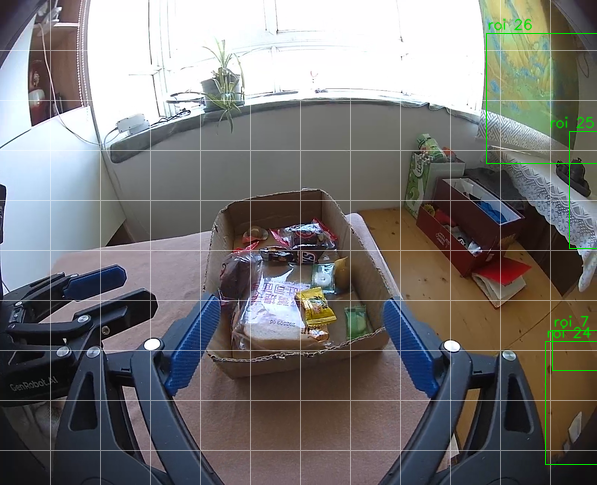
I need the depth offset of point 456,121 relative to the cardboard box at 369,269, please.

Around 442 millimetres.

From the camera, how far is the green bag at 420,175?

Around 739 millimetres.

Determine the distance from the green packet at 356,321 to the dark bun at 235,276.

Around 140 millimetres.

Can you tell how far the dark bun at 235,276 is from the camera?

Around 244 millimetres.

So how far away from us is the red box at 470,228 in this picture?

Around 572 millimetres.

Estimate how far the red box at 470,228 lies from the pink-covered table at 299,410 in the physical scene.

Around 694 millimetres.

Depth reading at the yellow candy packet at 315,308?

Around 202 millimetres.

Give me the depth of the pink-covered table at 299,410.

Around 166 millimetres.

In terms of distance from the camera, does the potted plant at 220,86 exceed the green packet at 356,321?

Yes.

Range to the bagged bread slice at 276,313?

Around 205 millimetres.

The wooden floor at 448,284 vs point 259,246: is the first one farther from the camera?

Yes.

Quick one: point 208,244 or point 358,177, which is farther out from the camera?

Point 358,177.

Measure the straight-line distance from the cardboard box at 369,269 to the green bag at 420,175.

Around 671 millimetres.

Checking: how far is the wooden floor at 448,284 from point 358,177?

Around 484 millimetres.

